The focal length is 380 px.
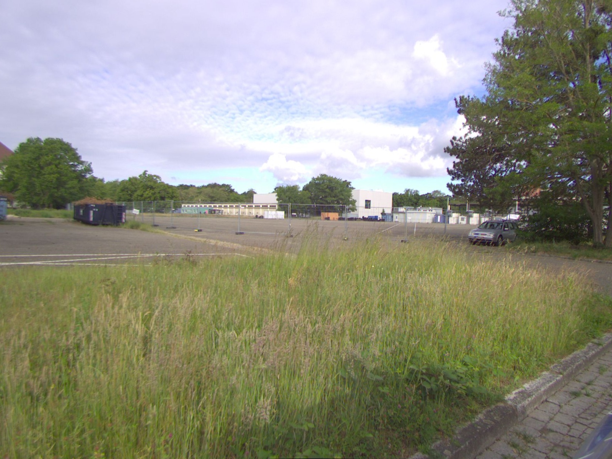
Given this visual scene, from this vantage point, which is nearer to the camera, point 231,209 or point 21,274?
point 21,274

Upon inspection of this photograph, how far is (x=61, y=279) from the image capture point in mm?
5099

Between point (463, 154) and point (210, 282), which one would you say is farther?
point (463, 154)

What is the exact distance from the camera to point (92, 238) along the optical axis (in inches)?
647

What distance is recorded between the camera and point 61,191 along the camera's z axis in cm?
6626

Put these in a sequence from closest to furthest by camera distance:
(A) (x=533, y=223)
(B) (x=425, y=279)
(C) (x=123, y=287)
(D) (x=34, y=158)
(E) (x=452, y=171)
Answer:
1. (C) (x=123, y=287)
2. (B) (x=425, y=279)
3. (A) (x=533, y=223)
4. (E) (x=452, y=171)
5. (D) (x=34, y=158)

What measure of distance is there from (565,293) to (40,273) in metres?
7.84

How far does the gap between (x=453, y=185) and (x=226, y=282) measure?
78.4 feet

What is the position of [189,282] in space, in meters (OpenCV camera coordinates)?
(-1.53, 0.67, 5.05)

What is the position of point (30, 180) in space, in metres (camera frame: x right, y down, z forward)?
(-45.86, -7.91, 64.33)

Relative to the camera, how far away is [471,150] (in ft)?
85.8

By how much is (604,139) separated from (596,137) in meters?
0.38

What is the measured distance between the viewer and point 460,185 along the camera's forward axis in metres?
26.0

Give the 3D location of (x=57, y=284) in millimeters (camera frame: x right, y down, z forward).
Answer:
(-3131, 662, 4886)

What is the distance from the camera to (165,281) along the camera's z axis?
494 cm

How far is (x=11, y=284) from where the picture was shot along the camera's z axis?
16.1 feet

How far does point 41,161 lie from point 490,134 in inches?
2738

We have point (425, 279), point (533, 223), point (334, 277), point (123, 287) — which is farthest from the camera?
point (533, 223)

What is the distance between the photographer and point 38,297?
4.63 m

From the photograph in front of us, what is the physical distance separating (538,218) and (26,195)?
73615 mm

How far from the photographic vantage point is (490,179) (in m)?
25.8

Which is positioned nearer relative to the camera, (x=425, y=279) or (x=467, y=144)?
(x=425, y=279)

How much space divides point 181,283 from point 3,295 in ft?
6.25
